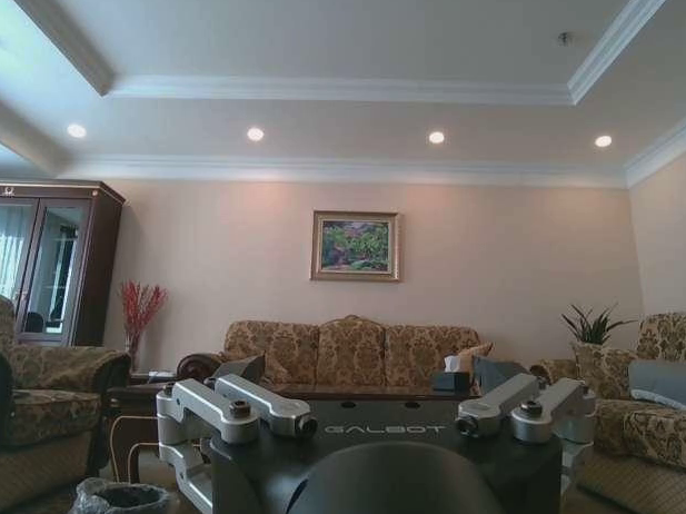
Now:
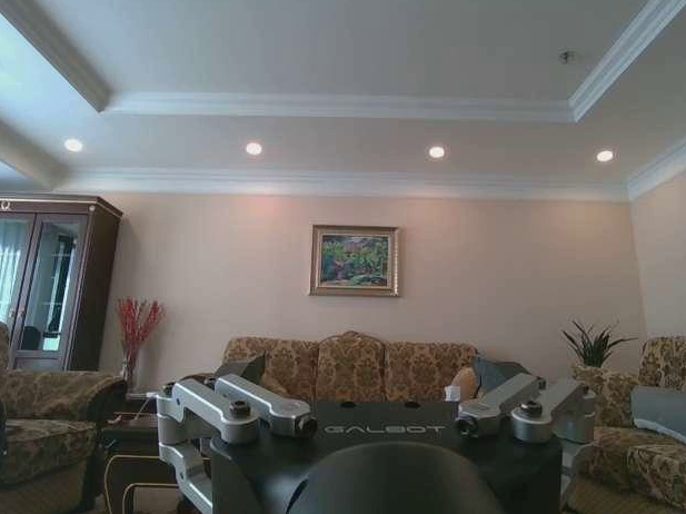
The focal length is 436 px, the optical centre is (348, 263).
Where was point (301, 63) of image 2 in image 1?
[303, 45]
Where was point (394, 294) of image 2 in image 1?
[394, 279]
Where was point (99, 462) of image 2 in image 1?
[104, 431]
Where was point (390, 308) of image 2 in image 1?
[391, 292]
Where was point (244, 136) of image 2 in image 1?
[245, 120]
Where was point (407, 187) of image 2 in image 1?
[407, 173]
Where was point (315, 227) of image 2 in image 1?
[315, 213]
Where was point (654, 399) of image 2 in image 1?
[651, 371]
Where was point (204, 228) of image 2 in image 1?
[205, 214]
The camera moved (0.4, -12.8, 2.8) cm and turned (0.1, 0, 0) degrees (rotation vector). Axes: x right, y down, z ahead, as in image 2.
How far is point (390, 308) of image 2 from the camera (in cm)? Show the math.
Match in image 1: (391, 292)
Lens distortion: small
With the camera's turn undone = (391, 292) rotated by (-0.1, 0, 0) degrees = (391, 293)
Parallax in y = 293 - 308 = -15 px
Pixels from centre = 293 - 263 = 30 px
Depth = (focal length * move down - pixels from centre * move ahead) / parallax = (436 * (-12.8) - 30 * 2.8) / (-15) = (-5580.8 - 84) / (-15) = -5664.8 / (-15) = 377.7 cm
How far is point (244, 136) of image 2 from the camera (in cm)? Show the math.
Match in image 1: (245, 120)
Lens distortion: small
With the camera's turn undone = (245, 120) rotated by (-0.1, 0, 0) degrees = (245, 121)
Parallax in y = 121 - 136 = -15 px
Pixels from centre = 121 - 263 = -142 px
Depth = (focal length * move down - pixels from centre * move ahead) / parallax = (436 * (-12.8) - (-142) * 2.8) / (-15) = (-5580.8 - (-397.6)) / (-15) = -5183.2 / (-15) = 345.5 cm
